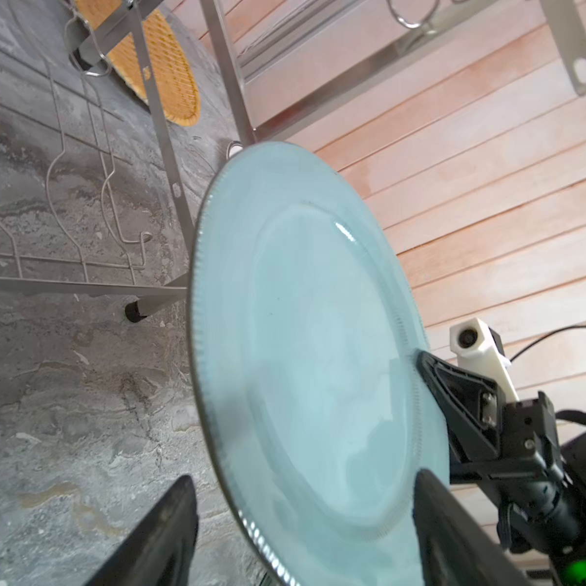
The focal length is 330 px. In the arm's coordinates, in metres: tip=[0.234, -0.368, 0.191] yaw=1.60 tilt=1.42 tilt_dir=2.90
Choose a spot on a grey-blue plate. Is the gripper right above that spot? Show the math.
Grey-blue plate: at (322, 418)
Going straight down, the gripper lands at: (256, 502)
Offset right in the picture ≈ 0.041 m
Offset up in the picture ≈ 0.043 m
Picture right, in the arm's axes = (cos(yaw), sin(yaw)) = (cos(1.60), sin(1.60)) = (-0.029, 1.000)
Picture up, in the arm's axes = (-sin(yaw), cos(yaw)) = (-1.000, -0.029)
Move = offset right × picture right + offset up × picture up = 0.041 × (-0.029, 1.000) + 0.043 × (-1.000, -0.029) = (-0.044, 0.040) m
Target = tip + move = (0.234, -0.368) + (-0.044, 0.040) = (0.190, -0.328) m
Distance to move = √((-0.044)² + 0.040²) = 0.059 m
Lined up (within 0.02 m)? 0.059 ≥ 0.02, so no
